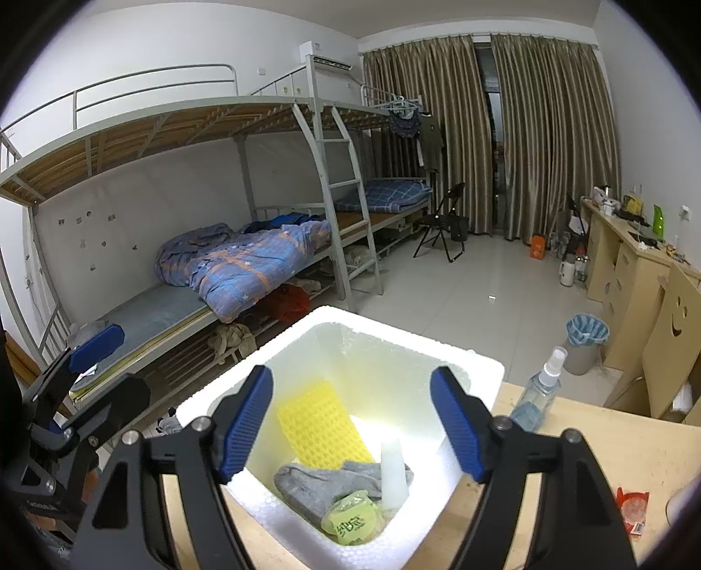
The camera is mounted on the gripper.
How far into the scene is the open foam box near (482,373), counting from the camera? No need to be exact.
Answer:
about 16 cm
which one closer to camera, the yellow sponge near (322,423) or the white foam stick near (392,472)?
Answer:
the white foam stick
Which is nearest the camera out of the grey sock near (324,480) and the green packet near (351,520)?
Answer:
the green packet
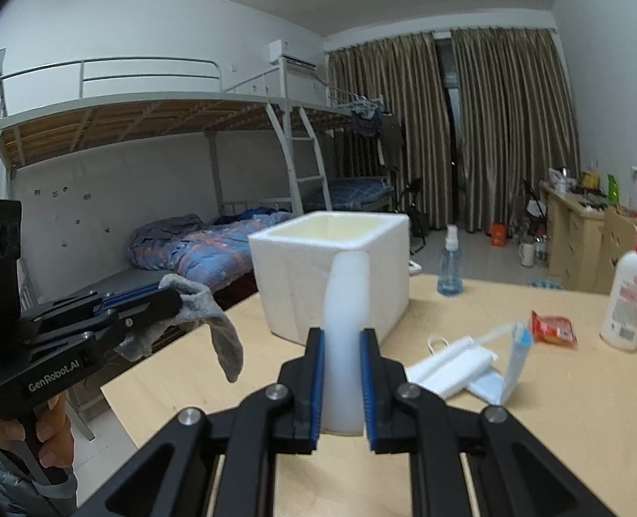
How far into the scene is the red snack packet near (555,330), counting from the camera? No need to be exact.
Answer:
about 29 cm
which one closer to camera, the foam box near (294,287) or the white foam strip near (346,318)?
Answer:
the white foam strip
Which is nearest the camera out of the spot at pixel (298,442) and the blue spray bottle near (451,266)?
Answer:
the spot at pixel (298,442)
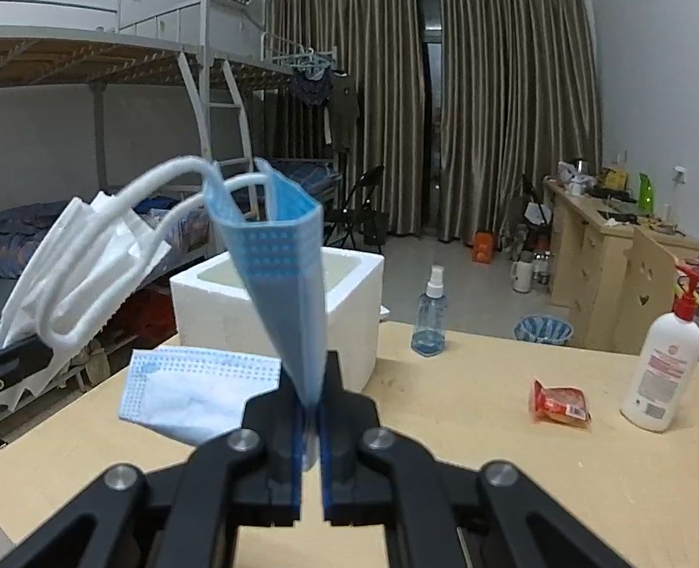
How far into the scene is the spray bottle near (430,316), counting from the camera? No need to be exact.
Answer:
about 54 cm
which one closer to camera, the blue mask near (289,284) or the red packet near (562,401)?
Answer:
the blue mask
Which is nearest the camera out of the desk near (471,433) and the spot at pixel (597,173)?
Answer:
the desk near (471,433)
